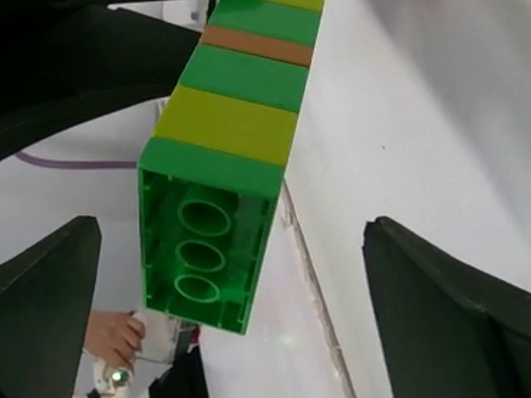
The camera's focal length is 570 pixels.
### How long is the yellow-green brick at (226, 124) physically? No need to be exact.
3 cm

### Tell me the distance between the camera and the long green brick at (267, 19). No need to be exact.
16 cm

